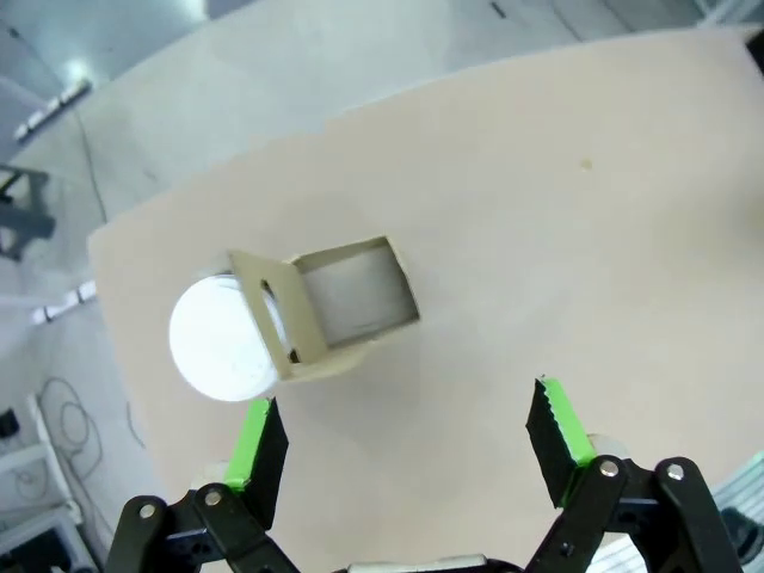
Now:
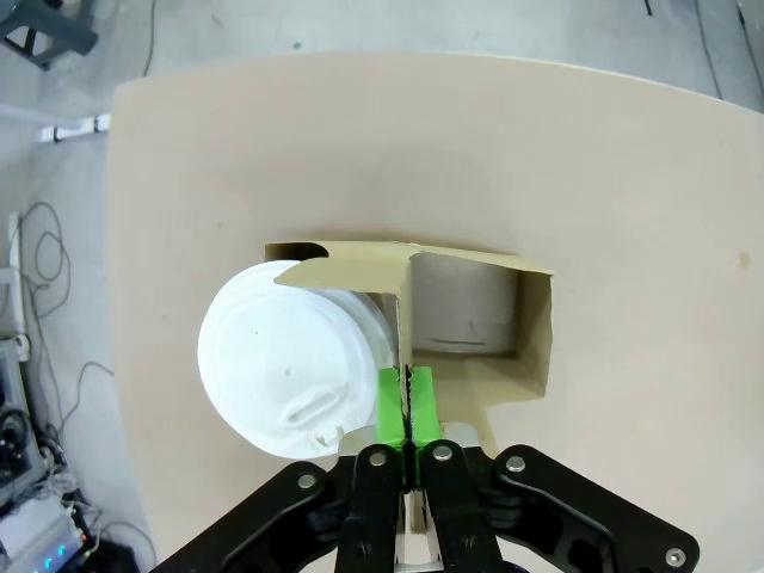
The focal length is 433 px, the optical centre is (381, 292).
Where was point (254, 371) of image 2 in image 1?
[204, 343]
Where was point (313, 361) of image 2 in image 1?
[231, 323]
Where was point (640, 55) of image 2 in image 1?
[508, 56]
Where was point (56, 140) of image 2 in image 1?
[48, 319]
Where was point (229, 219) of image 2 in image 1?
hidden
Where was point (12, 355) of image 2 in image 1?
[66, 520]
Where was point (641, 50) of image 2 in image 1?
[508, 51]
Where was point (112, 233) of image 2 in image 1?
[116, 339]
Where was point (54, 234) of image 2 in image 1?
[73, 402]
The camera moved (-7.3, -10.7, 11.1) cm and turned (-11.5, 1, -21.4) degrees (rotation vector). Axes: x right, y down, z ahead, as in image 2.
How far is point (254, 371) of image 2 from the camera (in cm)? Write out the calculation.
Match in image 1: (204, 343)
Lens distortion: too large to triangulate
Depth ≈ 18.4 cm
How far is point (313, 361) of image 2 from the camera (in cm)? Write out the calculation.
Match in image 1: (231, 323)
Lens distortion: small
With the camera's turn undone = (231, 323) rotated by (11.5, -1, 21.4) degrees = (235, 178)
Disparity in y = 178 - 361 = -183 px
Pixels from centre = 178 - 292 = -114 px
Depth = (focal length · move down - pixels from centre · move ahead) / disparity = (433 · (-10.7) - (-114) · 11.1) / (-183) = (-4633.1 - (-1265.4)) / (-183) = -3367.7 / (-183) = 18.4 cm
